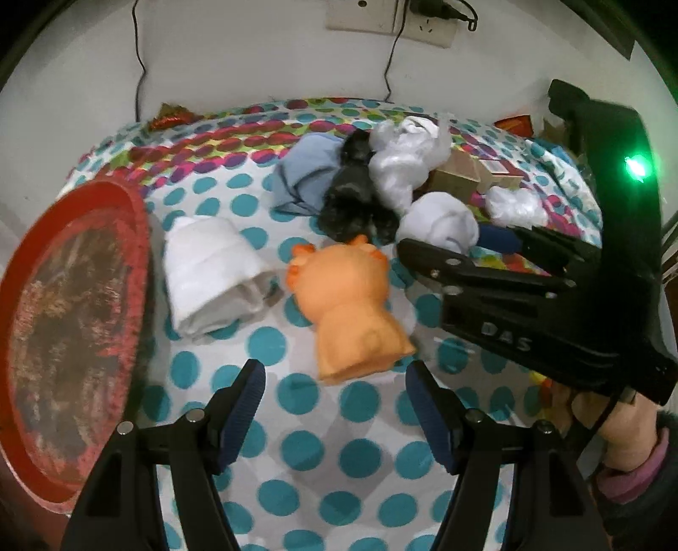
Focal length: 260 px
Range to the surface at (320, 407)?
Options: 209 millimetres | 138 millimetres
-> 138 millimetres
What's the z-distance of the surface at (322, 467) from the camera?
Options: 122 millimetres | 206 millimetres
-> 122 millimetres
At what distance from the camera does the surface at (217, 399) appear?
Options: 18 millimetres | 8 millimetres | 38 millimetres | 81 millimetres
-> 81 millimetres
